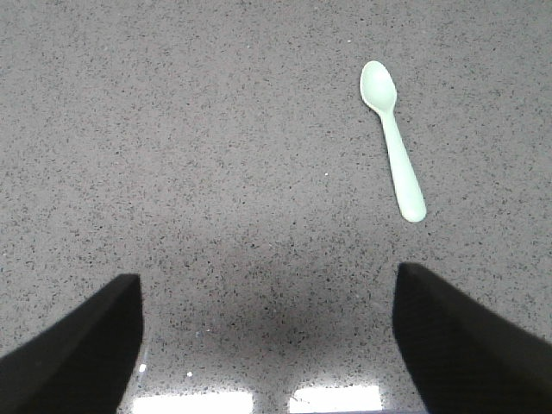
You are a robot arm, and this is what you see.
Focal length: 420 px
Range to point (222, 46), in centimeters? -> Around 43.3 cm.
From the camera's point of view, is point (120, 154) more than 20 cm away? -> Yes.
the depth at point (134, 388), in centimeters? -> 32.3 cm or so.
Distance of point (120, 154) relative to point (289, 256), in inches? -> I'd say 7.1 in.
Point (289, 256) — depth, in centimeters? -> It's about 35.6 cm away.
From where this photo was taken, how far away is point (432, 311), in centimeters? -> Close to 9.4 cm.
